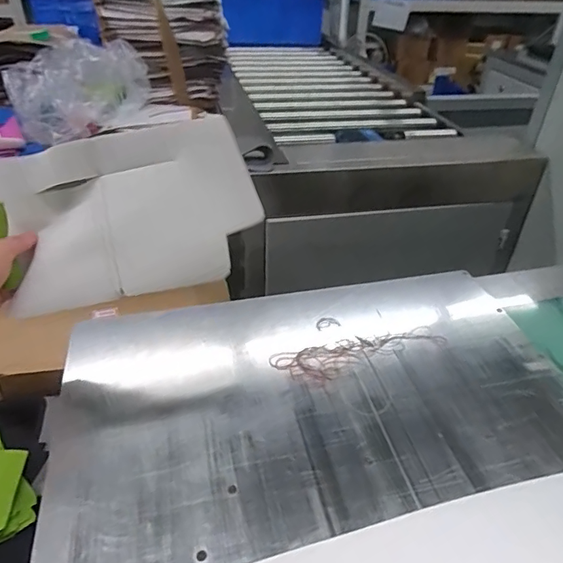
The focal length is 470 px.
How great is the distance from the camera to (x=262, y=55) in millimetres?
1864

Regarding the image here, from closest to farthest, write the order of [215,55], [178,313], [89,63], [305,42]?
[178,313] → [89,63] → [215,55] → [305,42]

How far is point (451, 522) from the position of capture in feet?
1.217

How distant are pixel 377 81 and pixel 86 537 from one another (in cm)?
157.8

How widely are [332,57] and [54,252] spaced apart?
1675 mm

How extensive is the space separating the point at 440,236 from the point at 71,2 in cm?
120.0

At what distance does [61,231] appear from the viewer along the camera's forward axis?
474 mm

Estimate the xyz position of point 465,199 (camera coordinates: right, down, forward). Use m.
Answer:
(0.403, -0.179, 1.025)

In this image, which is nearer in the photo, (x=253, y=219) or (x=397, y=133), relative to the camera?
(x=253, y=219)

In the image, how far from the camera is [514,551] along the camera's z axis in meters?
0.355

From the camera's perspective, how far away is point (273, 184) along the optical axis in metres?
0.913

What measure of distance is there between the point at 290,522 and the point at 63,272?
1.005 feet

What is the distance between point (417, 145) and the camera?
3.398ft

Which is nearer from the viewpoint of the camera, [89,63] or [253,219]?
[253,219]

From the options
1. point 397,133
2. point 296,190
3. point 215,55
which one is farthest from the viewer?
point 397,133

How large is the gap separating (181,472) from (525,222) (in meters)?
0.974

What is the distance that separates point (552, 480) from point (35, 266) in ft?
1.660

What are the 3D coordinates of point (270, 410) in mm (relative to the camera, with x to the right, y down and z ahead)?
(-11, 125, 454)

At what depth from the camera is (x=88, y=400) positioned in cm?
46.3

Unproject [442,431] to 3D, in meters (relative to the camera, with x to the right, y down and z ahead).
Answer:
(0.151, 0.141, 0.440)

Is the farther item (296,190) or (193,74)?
(193,74)

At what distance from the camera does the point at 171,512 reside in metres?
0.376

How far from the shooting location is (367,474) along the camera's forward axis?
403mm
